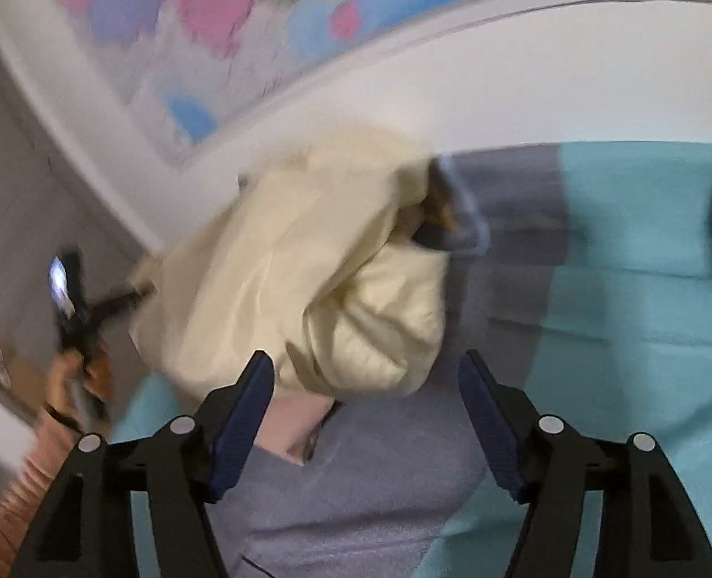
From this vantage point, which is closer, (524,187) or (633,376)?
(633,376)

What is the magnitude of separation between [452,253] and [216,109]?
11.60 inches

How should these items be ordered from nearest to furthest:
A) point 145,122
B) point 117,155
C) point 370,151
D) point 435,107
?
1. point 435,107
2. point 370,151
3. point 145,122
4. point 117,155

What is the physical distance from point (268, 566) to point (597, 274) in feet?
1.062

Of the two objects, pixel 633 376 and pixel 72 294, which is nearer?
pixel 633 376

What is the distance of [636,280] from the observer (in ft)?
0.586

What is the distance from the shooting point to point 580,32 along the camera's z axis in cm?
11.4

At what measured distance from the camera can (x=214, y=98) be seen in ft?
1.021

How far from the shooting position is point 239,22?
21.1 centimetres

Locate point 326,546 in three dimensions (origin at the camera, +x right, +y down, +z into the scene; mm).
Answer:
(-21, 173, 185)

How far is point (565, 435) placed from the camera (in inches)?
2.58

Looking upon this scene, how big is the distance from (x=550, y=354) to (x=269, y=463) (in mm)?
231

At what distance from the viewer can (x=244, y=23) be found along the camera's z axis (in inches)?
8.30

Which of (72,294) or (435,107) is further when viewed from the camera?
(72,294)

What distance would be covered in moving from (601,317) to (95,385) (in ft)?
1.636

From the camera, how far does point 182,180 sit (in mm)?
555

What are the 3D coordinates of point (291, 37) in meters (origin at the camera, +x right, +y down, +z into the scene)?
(-0.050, -0.188, 0.208)

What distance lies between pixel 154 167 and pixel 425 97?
584 mm

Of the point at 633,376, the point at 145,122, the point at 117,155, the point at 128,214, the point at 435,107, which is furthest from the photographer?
the point at 128,214

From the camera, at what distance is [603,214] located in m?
0.186

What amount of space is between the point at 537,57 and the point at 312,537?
0.333 metres

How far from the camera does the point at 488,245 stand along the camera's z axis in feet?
0.856

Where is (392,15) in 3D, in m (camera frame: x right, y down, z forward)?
(0.021, -0.166, 0.162)
